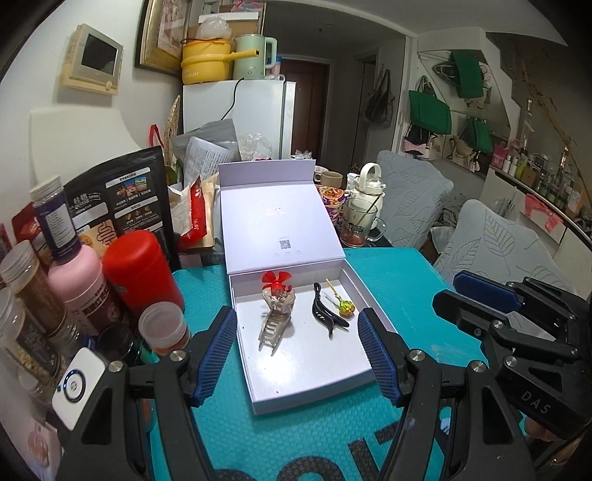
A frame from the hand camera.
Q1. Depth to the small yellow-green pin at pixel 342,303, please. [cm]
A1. 38.4

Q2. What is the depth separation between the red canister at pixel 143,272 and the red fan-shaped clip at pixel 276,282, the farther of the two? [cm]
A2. 9.0

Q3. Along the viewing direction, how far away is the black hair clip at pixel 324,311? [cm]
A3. 37.4

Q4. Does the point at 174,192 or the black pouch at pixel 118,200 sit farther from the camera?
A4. point at 174,192

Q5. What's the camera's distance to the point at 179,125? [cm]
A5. 83.5

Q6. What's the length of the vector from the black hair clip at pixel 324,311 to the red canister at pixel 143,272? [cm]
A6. 29.2

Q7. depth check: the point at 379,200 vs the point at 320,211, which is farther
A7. point at 379,200

